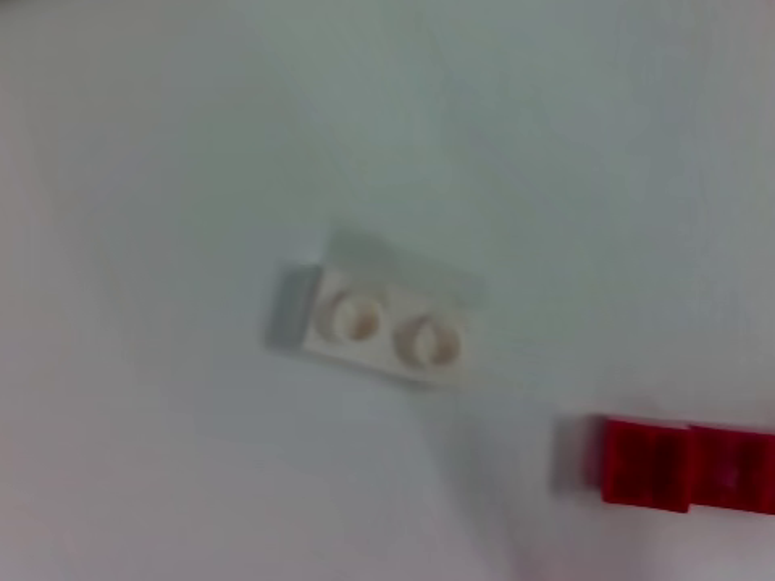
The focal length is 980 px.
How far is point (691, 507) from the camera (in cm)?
20.0
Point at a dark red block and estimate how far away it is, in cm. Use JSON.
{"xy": [646, 470], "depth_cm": 19.3}
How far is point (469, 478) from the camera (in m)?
0.191
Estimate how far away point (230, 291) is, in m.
0.184
